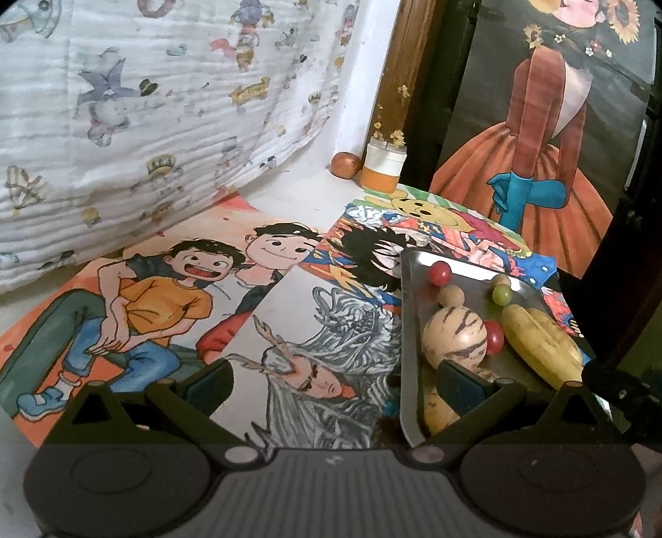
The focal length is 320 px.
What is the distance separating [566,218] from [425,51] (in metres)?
0.626

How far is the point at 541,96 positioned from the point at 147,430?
1018mm

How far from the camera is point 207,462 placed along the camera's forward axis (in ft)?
0.168

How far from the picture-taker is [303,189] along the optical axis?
547 mm

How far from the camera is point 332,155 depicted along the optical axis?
71.8 centimetres

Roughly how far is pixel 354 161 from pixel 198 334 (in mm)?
551

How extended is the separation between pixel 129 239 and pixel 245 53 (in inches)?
8.68

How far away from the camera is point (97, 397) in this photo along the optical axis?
0.070 meters

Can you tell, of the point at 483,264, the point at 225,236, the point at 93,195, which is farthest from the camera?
the point at 483,264

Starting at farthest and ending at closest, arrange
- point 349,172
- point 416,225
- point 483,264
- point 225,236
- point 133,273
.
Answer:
1. point 349,172
2. point 416,225
3. point 483,264
4. point 225,236
5. point 133,273

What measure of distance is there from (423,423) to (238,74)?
1.144 feet

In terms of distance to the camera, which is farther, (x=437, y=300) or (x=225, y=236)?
(x=225, y=236)

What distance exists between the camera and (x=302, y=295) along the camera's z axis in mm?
260

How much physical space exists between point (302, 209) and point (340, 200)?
10.1 centimetres

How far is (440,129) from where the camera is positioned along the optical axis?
0.817 metres

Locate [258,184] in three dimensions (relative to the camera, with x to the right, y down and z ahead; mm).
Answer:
(-114, -134, 482)

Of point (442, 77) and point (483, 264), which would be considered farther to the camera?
point (442, 77)

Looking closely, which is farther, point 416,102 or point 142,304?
point 416,102

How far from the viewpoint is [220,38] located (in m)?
0.227

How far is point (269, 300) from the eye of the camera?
0.786ft

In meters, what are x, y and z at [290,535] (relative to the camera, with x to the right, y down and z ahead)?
(-0.006, 0.040, 0.036)

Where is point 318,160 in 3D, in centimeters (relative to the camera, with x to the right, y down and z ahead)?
(-2.7, -23.2, 65.4)

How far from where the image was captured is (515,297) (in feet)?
1.199
